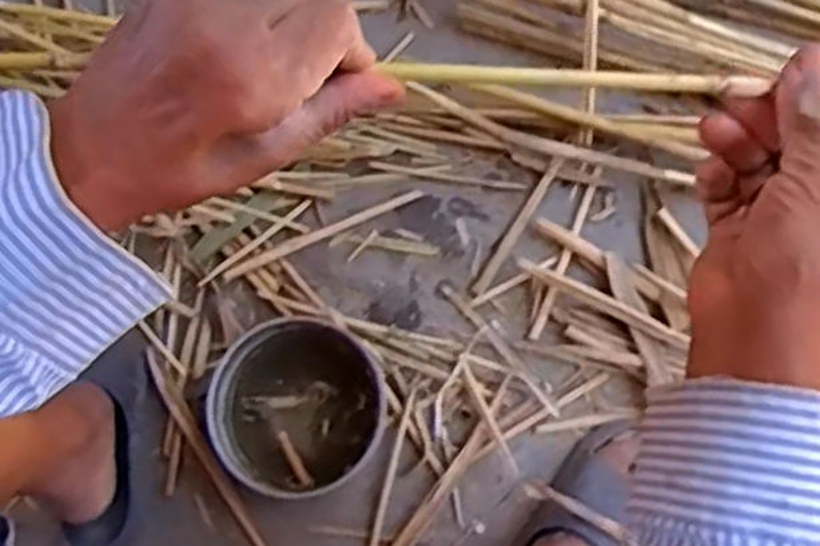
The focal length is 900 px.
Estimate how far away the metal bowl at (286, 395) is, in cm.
85.5
